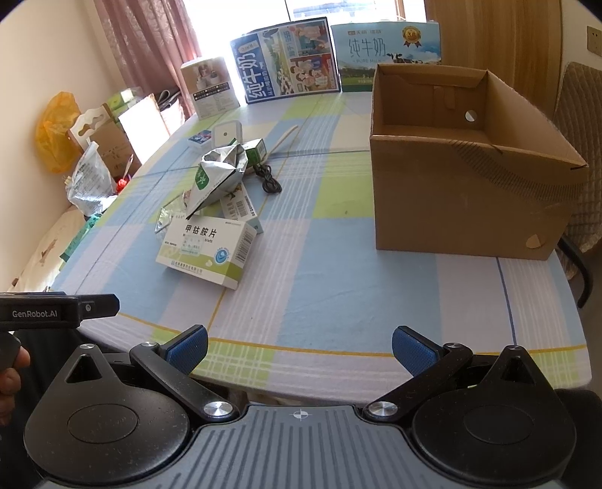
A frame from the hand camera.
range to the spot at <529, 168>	186 millimetres
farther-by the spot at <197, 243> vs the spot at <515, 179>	108 millimetres
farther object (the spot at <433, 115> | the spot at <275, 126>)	the spot at <275, 126>
